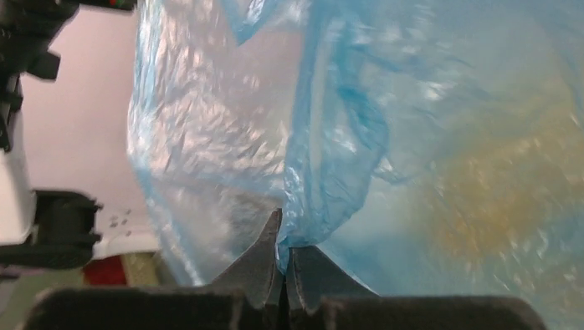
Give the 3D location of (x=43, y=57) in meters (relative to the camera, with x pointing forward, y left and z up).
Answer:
(0.275, 0.190, 0.083)

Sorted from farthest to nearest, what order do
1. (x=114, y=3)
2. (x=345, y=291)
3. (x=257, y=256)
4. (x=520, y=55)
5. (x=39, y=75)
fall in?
1. (x=39, y=75)
2. (x=114, y=3)
3. (x=520, y=55)
4. (x=257, y=256)
5. (x=345, y=291)

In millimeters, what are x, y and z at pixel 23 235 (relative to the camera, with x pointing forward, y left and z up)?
(411, 314, -82)

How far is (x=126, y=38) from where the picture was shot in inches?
25.64

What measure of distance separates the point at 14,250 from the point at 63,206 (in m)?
0.073

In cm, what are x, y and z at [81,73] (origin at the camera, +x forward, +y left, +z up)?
(64.2, 37.6, 16.4)

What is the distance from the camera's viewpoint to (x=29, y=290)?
0.774m

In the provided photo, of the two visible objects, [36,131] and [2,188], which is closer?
[2,188]

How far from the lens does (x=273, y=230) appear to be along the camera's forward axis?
11.7cm

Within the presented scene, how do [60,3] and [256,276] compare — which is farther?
[60,3]

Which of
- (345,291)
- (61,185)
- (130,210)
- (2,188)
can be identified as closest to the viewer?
(345,291)

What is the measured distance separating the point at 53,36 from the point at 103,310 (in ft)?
0.965

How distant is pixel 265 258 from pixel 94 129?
0.735 meters

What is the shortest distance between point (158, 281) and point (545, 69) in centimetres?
87.7

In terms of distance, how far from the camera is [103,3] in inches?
8.38

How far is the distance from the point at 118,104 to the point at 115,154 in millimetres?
117

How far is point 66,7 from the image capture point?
23.2 centimetres

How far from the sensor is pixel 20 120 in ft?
1.072

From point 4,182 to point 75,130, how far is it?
1.237ft

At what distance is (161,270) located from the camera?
2.924ft

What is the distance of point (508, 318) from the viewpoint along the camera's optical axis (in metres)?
0.031

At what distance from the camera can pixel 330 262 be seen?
9.0 cm

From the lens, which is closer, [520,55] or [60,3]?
[520,55]
